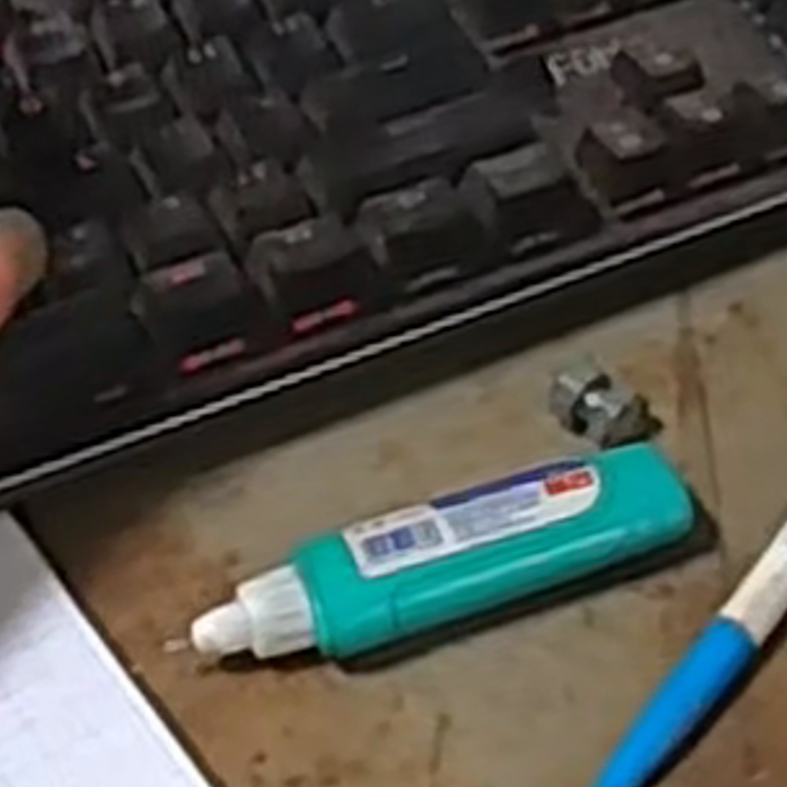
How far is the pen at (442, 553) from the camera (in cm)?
35.2
